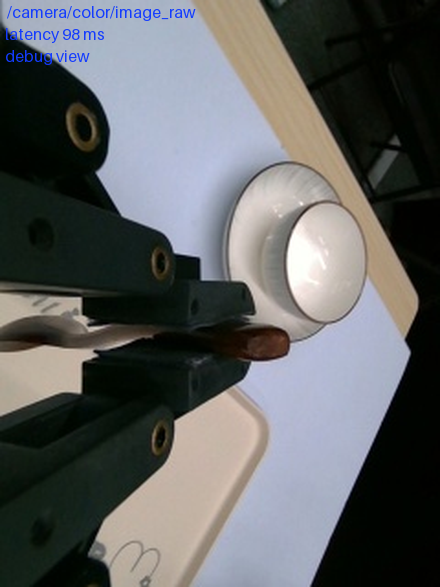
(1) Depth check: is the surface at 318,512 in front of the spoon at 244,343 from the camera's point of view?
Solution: No.
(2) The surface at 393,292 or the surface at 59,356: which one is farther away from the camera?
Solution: surface at 393,292
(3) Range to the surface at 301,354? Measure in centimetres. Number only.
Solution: 46.1
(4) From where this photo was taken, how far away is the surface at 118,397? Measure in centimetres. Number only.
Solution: 8.5
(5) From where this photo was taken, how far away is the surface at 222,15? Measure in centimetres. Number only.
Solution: 40.1
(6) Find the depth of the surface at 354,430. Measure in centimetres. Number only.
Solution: 53.8
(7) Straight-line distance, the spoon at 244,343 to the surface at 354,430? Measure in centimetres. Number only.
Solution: 51.0
